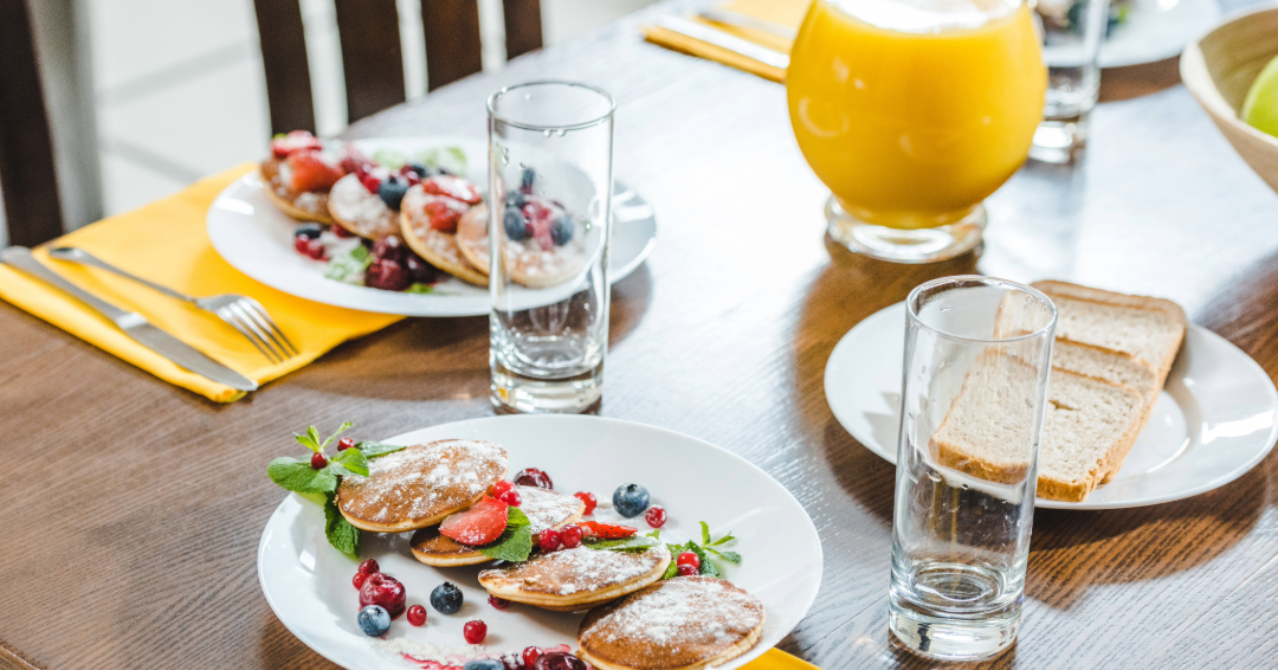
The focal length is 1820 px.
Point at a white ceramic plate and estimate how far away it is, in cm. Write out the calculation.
Location: (304, 276)
Edge pixels: (212, 242), (653, 238)
Size in the image = √((653 − 212)² + (242 − 238)²) = 441 px
Real size ≈ 26.7 cm
Distance from the camera = focal length × real size ÷ size in the image = 1820 × 26.7 ÷ 441 = 110.2 cm
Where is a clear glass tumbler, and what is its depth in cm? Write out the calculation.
Location: (969, 464)
Edge pixels: (949, 656), (985, 281)
Size in the image = √((985 − 949)² + (656 − 281)²) = 377 px
Real size ≈ 16.1 cm
Distance from the camera = focal length × real size ÷ size in the image = 1820 × 16.1 ÷ 377 = 77.7 cm
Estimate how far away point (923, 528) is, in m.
0.785
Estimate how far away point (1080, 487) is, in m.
0.862
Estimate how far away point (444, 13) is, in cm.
158.2
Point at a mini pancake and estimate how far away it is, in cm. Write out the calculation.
Location: (576, 578)
Edge pixels: (482, 586), (669, 562)
Size in the image = √((669 − 482)² + (586 − 562)²) = 189 px
Real size ≈ 8.1 cm
Distance from the camera = focal length × real size ÷ size in the image = 1820 × 8.1 ÷ 189 = 78.0 cm
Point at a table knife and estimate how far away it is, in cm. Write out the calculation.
Location: (724, 42)
Edge pixels: (658, 18), (788, 63)
Size in the image = √((788 − 658)² + (63 − 18)²) = 138 px
Real size ≈ 11.0 cm
Distance from the camera = focal length × real size ÷ size in the image = 1820 × 11.0 ÷ 138 = 145.1 cm
